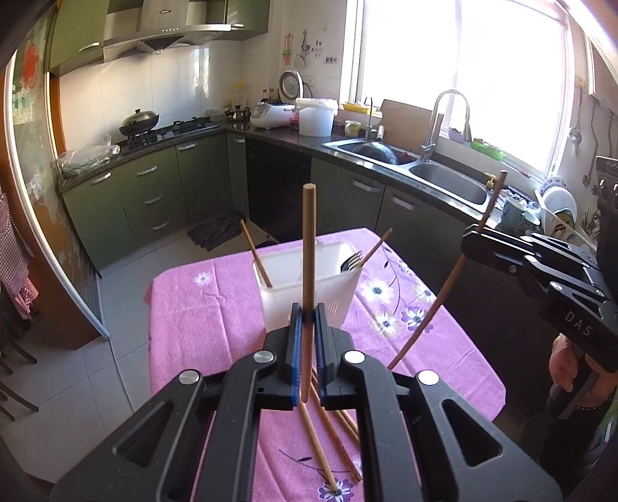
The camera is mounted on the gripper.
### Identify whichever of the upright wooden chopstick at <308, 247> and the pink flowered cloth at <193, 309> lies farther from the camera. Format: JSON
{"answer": "pink flowered cloth"}

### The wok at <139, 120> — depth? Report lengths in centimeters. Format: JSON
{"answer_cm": 112.6}

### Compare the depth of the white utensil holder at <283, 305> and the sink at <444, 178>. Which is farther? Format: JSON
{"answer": "sink"}

